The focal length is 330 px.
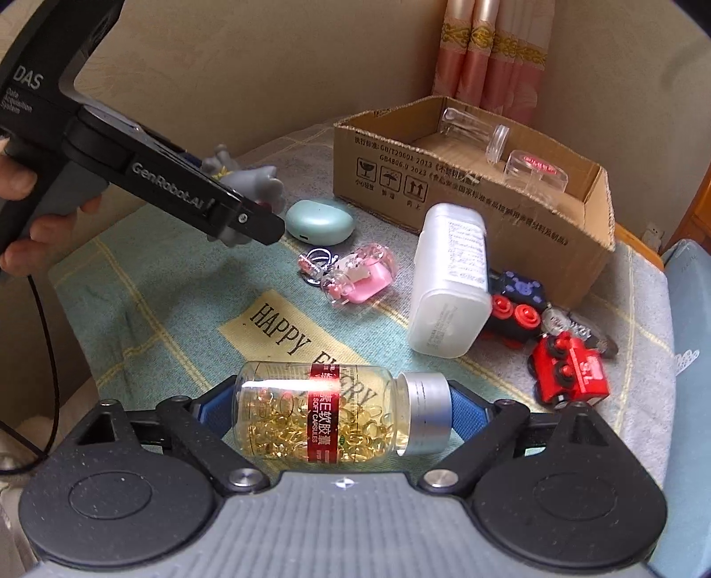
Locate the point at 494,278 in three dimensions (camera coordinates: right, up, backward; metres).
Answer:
(0.110, 0.020, -0.228)

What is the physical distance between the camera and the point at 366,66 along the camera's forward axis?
47.9cm

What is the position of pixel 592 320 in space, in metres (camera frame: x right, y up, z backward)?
(0.222, -0.013, -0.237)

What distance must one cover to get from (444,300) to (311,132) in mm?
366

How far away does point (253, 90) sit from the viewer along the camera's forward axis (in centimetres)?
35.3

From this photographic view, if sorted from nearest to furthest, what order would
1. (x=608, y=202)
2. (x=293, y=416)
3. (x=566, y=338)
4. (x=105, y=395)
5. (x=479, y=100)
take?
(x=293, y=416) < (x=105, y=395) < (x=566, y=338) < (x=608, y=202) < (x=479, y=100)

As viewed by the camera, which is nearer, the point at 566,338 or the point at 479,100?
the point at 566,338

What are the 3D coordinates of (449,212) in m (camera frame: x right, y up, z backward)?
(0.068, 0.061, -0.206)

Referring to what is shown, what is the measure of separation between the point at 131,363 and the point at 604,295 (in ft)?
1.361

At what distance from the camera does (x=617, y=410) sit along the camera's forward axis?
0.181 metres

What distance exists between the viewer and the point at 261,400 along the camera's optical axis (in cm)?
11.8

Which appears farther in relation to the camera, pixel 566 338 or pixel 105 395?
pixel 566 338

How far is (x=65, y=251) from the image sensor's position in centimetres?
26.1

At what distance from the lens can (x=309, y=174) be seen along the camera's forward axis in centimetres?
34.2

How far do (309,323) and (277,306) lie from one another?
1.08 inches

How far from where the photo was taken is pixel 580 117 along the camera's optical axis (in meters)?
0.857

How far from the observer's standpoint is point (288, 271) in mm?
252

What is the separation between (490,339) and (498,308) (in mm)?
30

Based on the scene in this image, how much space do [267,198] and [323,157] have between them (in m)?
0.212

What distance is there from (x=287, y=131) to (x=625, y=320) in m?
0.496

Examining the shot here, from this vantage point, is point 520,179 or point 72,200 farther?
point 520,179

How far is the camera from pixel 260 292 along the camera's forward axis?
0.777 ft

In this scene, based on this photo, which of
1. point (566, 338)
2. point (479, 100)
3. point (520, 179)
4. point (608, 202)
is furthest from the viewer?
point (479, 100)
